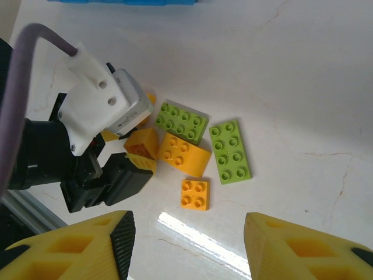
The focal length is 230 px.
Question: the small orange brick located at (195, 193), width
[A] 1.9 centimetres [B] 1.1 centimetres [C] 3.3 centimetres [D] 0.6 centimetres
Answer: C

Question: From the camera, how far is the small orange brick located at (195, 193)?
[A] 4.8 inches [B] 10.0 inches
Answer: B

